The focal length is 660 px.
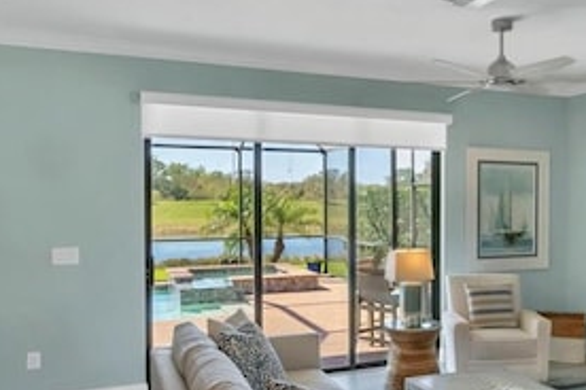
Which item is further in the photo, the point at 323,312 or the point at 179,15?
the point at 323,312

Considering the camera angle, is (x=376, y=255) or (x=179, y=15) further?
(x=376, y=255)

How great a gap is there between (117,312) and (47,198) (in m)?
0.94

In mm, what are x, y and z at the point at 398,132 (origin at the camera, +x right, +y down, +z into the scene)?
(931, -545, 5677)

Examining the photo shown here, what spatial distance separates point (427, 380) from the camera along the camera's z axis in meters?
3.71

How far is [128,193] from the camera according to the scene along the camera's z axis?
515 centimetres

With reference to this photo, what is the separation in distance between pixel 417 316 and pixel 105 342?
7.41 ft

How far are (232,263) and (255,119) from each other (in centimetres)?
117

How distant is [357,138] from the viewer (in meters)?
5.58

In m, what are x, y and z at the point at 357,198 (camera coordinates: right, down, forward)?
(0.59, 0.03, 5.73)

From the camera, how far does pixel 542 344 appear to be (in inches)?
196

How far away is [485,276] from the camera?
17.9 feet

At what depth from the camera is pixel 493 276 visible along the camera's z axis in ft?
17.9

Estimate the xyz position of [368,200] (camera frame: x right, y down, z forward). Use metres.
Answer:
(0.68, 0.05, 5.76)

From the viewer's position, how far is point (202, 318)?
5.53 m

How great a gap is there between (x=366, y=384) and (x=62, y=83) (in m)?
3.14

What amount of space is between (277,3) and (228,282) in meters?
2.49

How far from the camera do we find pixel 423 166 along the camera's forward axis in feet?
19.4

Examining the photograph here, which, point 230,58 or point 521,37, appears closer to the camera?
point 521,37

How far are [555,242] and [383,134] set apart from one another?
208 cm

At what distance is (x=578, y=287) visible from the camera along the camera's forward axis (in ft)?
19.4
